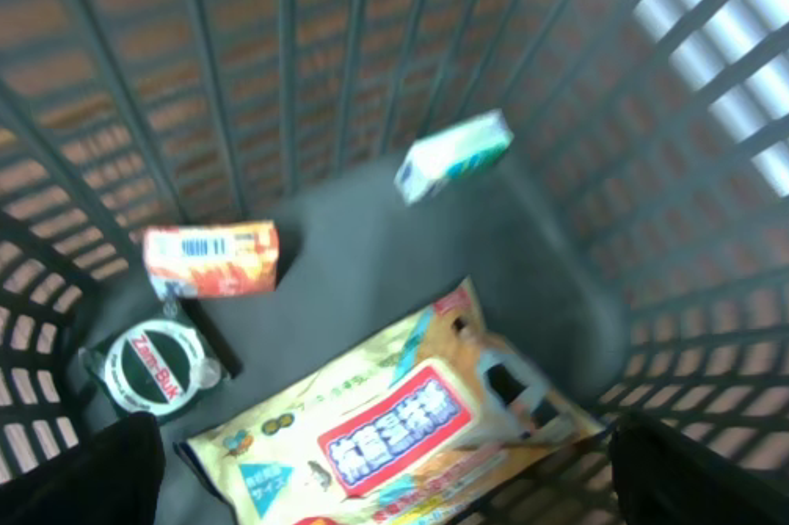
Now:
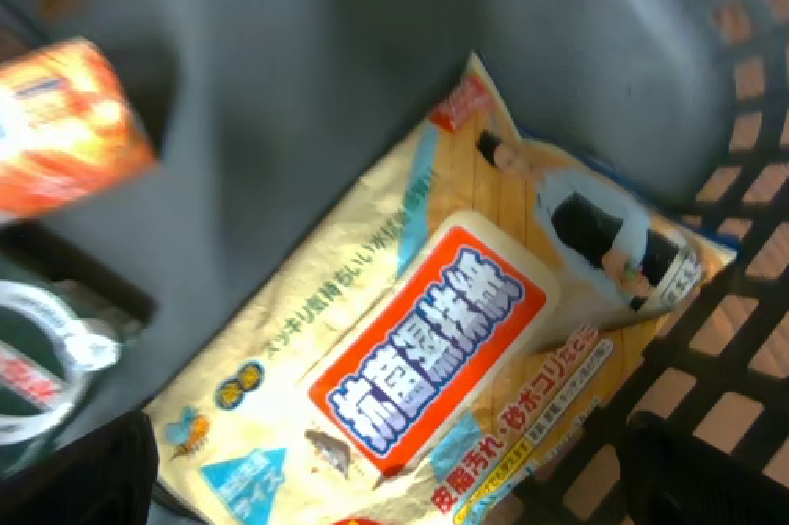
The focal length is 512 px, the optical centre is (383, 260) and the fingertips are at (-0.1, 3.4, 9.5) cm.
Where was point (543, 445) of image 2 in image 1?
[448, 502]
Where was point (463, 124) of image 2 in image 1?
[447, 312]
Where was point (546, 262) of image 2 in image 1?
[476, 398]
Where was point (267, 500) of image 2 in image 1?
[273, 493]
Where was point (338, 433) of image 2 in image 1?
[327, 466]
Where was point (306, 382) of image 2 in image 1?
[317, 432]
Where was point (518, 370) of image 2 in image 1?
[445, 458]
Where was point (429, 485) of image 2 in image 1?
[373, 508]
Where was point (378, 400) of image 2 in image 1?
[357, 454]
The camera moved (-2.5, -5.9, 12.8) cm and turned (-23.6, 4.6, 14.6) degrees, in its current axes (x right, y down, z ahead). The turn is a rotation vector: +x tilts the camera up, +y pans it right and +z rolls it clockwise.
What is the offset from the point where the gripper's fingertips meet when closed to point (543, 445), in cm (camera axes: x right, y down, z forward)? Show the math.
In image 1: (448, 502)
Lens distortion: small
Without the rotation = (448, 502) rotated by (23.6, -4.6, -14.6) degrees = (430, 260)
Shift in y = 260 − 445 = -185 px
Pixels from centre = 260 − 260 = 0 px
Depth = (focal length × move down − pixels from centre × move ahead) ÷ shift = (512 × (-5.9) − 0 × 12.8) ÷ (-185) = (-3020.8 − 0) ÷ (-185) = -3020.8 ÷ (-185) = 16.3 cm
Right of the camera = (x − centre x) × depth ÷ focal length = (543 − 383) × 16.3 ÷ 512 = 5.1 cm
Down from the camera = (y − centre y) × depth ÷ focal length = (445 − 260) × 16.3 ÷ 512 = 5.9 cm
From the fingertips = (right, down, depth) − fingertips = (5.1, 5.9, 16.3) − (-0.1, 3.4, 9.5) = (5.2, 2.5, 6.8) cm
Between the fingers? no
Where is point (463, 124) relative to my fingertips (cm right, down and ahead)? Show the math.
In image 1: (447, 312)
Lens distortion: small
Without the rotation = (447, 312) rotated by (23.6, -4.6, -14.6) degrees = (391, 85)
Shift in x = 391 − 463 = -72 px
Pixels from centre = 391 − 383 = 8 px
Depth = (focal length × move right − pixels from centre × move ahead) ÷ shift = (512 × (-2.5) − 8 × 12.8) ÷ (-72) = (-1280 − 102.4) ÷ (-72) = -1382.4 ÷ (-72) = 19.2 cm
Right of the camera = (x − centre x) × depth ÷ focal length = (463 − 383) × 19.2 ÷ 512 = 3.0 cm
Down from the camera = (y − centre y) × depth ÷ focal length = (124 − 260) × 19.2 ÷ 512 = -5.1 cm
From the fingertips = (right, down, depth) − fingertips = (3.0, -5.1, 19.2) − (-0.1, 3.4, 9.5) = (3.1, -8.5, 9.7) cm
Between the fingers? no
